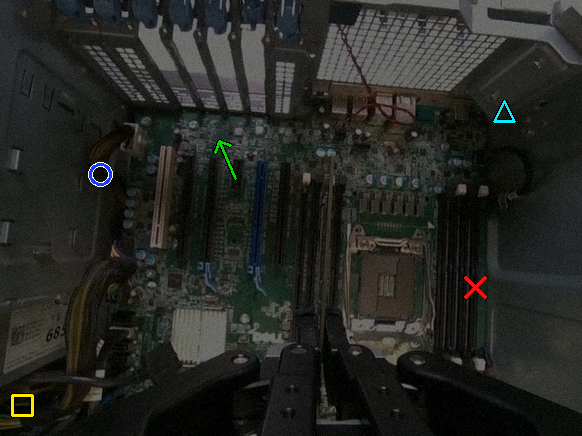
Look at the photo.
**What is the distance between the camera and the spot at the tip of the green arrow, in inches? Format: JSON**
{"estimate_in": 12.4}

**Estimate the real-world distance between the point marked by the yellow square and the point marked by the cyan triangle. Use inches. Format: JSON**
{"estimate_in": 15.6}

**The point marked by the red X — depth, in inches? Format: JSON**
{"estimate_in": 12.3}

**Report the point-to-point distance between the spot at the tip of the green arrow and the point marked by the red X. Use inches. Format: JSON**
{"estimate_in": 10.2}

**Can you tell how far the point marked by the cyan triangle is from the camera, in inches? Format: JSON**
{"estimate_in": 10.4}

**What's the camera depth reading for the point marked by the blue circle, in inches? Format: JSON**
{"estimate_in": 10.2}

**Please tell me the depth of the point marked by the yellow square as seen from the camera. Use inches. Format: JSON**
{"estimate_in": 9.2}

